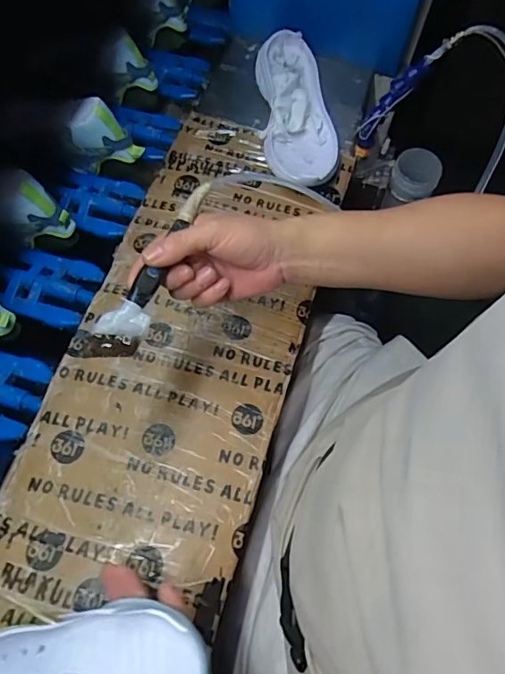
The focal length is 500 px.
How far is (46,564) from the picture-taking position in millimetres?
487

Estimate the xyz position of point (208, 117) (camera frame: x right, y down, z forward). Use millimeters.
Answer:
(-63, -321, 705)

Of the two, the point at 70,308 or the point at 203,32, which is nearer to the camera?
the point at 70,308

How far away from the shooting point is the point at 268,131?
0.67 metres

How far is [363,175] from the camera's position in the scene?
2.436 ft

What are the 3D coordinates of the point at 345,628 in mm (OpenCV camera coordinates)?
(56, 173, 310)

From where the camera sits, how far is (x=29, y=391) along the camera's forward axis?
583mm

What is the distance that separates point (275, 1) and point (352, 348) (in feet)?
2.54

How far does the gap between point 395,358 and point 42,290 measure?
1.458 ft

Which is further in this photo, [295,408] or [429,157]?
[429,157]

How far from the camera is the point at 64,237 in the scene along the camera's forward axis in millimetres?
640

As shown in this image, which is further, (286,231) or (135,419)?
(135,419)

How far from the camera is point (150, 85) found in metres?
0.74

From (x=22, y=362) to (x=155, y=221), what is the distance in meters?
0.23

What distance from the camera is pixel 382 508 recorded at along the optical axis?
0.963 ft

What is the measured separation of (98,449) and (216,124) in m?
0.47

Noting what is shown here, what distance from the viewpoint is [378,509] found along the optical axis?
296 millimetres

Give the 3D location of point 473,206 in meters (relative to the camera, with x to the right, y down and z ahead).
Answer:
(0.194, -0.115, 0.423)

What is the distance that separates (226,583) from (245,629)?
82mm

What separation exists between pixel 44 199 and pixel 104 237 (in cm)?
9.9

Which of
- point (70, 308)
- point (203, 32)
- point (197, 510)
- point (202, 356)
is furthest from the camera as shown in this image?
point (203, 32)

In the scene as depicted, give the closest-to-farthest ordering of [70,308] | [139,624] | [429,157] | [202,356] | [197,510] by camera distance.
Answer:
[139,624] < [197,510] < [202,356] < [70,308] < [429,157]

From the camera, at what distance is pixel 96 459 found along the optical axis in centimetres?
52.2
